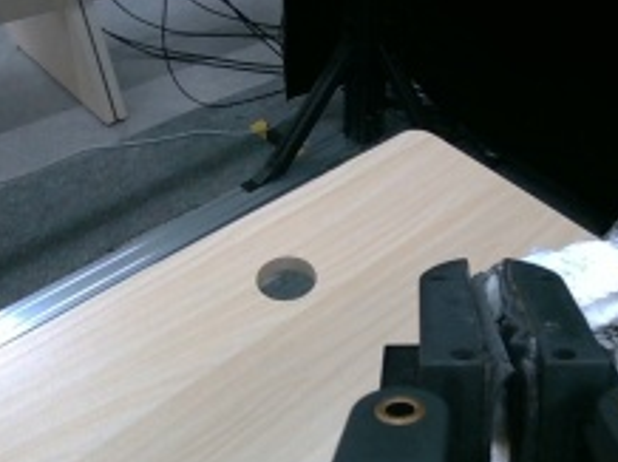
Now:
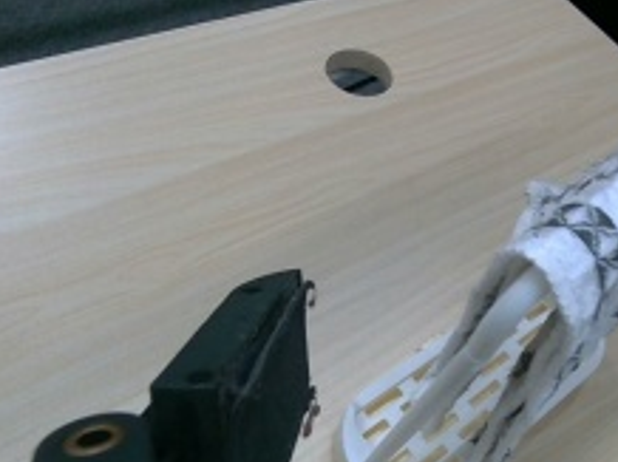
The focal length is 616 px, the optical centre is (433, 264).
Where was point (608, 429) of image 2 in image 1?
out of view
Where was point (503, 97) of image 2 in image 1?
[417, 267]
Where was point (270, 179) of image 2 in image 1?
[218, 401]
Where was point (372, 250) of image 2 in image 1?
[313, 446]
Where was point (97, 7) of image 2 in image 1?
[85, 209]
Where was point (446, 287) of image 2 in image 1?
out of view
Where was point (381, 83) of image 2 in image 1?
[309, 279]
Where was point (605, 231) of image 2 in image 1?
out of view
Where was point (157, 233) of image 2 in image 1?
out of view
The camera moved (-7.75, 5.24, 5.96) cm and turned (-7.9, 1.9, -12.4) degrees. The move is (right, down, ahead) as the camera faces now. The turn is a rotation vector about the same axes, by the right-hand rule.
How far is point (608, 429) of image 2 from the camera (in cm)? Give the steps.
Match in image 1: out of view, so can't triangulate
Estimated depth ≈ 34.3 cm
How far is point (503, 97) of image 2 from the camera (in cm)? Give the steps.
Match in image 1: (417, 267)
Lens distortion: small
Without the rotation = (417, 267) rotated by (7.9, -1.9, 12.4) degrees = (405, 176)
Shift in x = 405 − 503 = -98 px
Pixels from centre = 405 − 433 = -28 px
Depth = (focal length × move right − pixels from centre × move ahead) ÷ shift = (616 × (-7.75) − (-28) × 5.96) ÷ (-98) = (-4774 − (-166.88)) ÷ (-98) = -4607.12 ÷ (-98) = 47.0 cm
